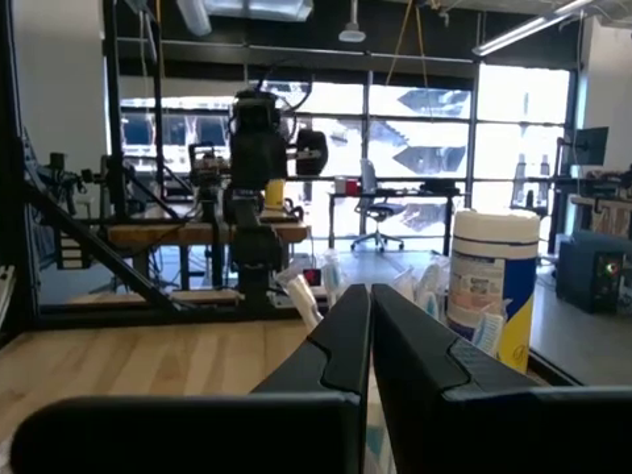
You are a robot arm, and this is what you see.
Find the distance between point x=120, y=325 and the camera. 71 cm
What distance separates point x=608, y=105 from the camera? 418 cm
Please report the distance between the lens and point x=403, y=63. 456 cm
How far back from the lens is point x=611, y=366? 222 cm
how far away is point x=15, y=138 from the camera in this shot 64 cm
